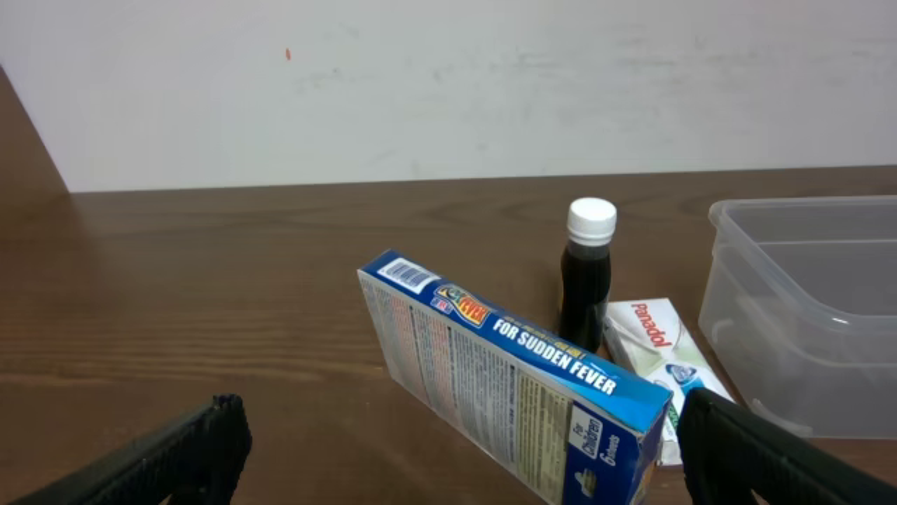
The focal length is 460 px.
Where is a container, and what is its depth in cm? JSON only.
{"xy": [799, 309], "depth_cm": 22.4}
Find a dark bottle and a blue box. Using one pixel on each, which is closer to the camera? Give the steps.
Dark bottle: pixel (590, 219), depth: about 28.0 cm
Blue box: pixel (552, 408), depth: about 19.7 cm
Depths: 19.7 < 28.0
Closer: blue box
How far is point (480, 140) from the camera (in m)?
0.58
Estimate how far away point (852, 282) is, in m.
0.33
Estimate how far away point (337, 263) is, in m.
0.45
